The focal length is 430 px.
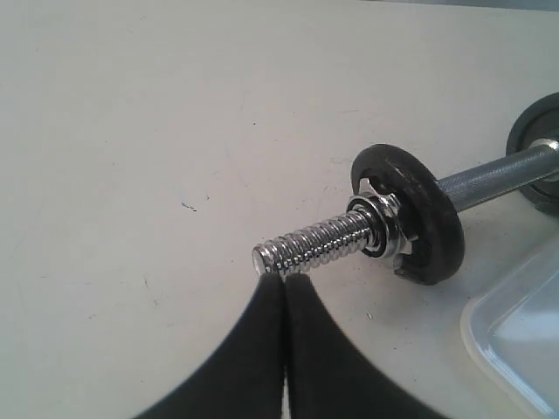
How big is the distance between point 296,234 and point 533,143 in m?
0.204

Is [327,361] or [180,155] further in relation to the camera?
[180,155]

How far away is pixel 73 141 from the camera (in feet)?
1.165

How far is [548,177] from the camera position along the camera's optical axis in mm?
314

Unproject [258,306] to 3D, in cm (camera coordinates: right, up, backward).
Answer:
(-0.4, -2.5, -9.4)

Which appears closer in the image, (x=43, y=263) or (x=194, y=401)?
(x=194, y=401)

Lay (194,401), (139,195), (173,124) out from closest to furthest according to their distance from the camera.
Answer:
(194,401)
(139,195)
(173,124)

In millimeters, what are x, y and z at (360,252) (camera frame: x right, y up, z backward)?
(56, -43, -293)

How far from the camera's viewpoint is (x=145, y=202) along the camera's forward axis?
12.16 inches

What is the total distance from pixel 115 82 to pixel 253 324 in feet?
1.322

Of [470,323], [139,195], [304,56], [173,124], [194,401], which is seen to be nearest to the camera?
[194,401]

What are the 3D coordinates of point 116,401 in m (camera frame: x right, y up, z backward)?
(-0.078, -0.102, -0.210)

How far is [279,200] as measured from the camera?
12.60 inches

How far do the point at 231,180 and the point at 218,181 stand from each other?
0.033 ft

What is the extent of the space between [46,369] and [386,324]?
18.5 centimetres

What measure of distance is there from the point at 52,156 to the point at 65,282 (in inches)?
4.96

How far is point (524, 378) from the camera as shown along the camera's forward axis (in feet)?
0.784

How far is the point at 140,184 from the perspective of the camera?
0.322 meters

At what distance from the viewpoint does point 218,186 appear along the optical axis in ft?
1.072

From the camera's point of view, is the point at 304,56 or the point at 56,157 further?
the point at 304,56

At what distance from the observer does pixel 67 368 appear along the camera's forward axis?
22.0cm

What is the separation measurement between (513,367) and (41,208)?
0.312 meters

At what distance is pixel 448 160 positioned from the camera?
1.231 feet
